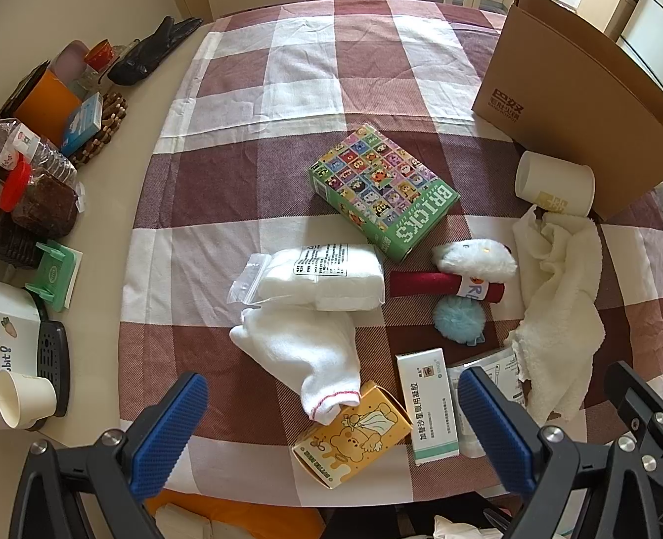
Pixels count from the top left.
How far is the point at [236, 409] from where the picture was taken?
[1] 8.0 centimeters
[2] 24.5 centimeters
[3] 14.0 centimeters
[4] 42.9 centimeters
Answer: [2]
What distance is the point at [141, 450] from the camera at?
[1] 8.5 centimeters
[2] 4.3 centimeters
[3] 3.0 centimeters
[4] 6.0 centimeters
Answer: [4]
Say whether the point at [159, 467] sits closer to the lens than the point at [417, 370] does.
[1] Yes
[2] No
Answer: [1]
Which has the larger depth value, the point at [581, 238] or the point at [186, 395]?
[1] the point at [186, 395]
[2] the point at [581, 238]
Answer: [2]
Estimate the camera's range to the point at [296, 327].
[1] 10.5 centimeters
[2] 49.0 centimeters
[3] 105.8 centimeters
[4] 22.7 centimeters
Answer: [4]
